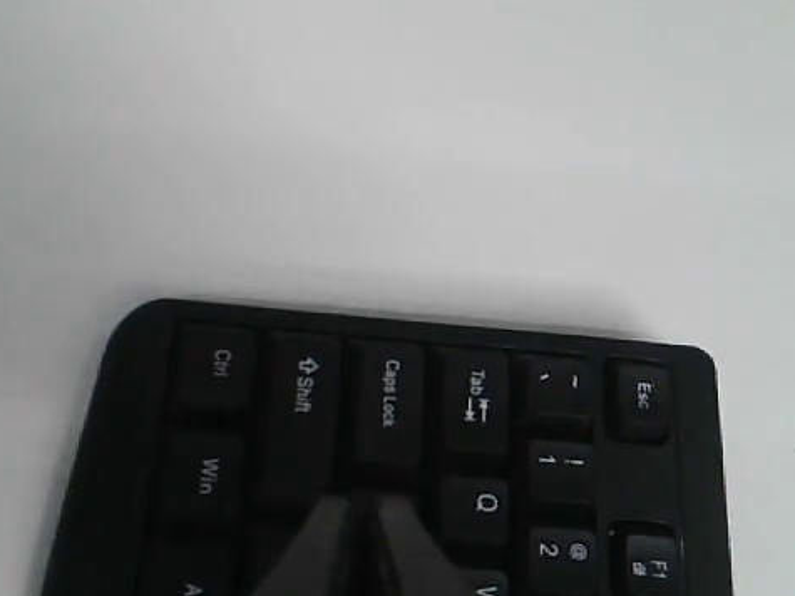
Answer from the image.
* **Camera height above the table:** 8 inches
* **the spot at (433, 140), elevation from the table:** 0 inches
